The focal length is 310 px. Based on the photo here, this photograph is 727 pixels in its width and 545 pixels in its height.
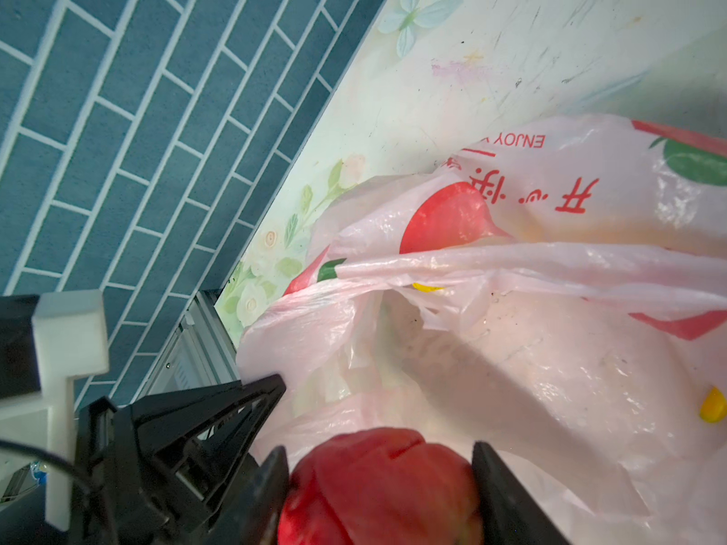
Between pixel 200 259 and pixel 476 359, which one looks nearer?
pixel 476 359

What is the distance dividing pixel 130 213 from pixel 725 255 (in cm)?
54.3

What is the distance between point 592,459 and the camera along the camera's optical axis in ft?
0.67

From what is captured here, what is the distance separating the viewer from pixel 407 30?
1.321 ft

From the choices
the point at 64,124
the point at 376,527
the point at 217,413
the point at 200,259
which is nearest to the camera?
the point at 376,527

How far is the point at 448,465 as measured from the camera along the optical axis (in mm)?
78

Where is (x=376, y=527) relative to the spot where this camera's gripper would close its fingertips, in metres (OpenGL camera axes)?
(0.000, 0.001, 0.027)

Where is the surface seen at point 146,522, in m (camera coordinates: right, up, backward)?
(-0.091, -0.098, -0.128)

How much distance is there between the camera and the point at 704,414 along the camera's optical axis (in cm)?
17.7

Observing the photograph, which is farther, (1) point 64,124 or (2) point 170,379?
(2) point 170,379

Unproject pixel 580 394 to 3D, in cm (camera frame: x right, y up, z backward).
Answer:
(16.1, -8.5, -21.6)

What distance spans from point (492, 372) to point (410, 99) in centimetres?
30.5

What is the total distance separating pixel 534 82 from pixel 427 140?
111 mm

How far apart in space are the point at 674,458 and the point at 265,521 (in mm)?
254

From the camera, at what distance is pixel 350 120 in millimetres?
427

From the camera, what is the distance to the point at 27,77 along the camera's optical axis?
1.045ft

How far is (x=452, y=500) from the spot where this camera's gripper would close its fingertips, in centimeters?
2.8

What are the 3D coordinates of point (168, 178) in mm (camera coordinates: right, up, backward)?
(-264, 119, -433)

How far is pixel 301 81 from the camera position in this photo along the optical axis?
476 mm

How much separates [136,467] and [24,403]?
56mm

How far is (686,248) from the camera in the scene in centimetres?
9.3

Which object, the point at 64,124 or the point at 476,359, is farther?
the point at 64,124

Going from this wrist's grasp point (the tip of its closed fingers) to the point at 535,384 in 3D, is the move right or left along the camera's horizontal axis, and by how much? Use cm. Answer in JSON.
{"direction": "right", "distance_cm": 13.3}

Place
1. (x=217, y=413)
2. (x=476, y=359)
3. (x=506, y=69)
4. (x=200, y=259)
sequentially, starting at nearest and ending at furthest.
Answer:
(x=217, y=413)
(x=476, y=359)
(x=506, y=69)
(x=200, y=259)

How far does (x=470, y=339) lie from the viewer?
0.885ft

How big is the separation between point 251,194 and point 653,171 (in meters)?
0.51

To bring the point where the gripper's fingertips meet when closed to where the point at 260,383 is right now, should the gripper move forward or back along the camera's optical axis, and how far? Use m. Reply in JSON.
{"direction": "forward", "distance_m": 0.096}
